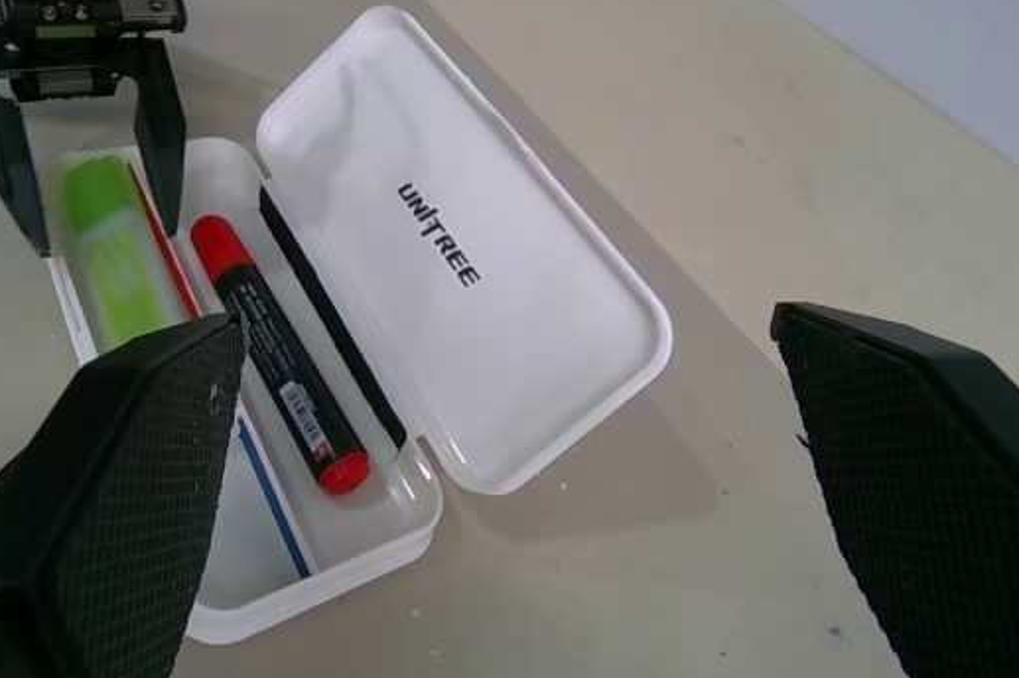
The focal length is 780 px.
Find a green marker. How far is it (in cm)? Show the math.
Location: (131, 302)
Edge pixels: (70, 266), (153, 234)
Span in the image = sqrt((153 - 70)^2 + (266 - 234)^2) = 89 px
Physical span: about 3.1 cm
Distance = focal length * physical span / span in the image = 780 * 3.1 / 89 = 27.2 cm
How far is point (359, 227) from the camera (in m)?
0.31
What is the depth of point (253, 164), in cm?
34.9
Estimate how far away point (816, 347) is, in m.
0.09
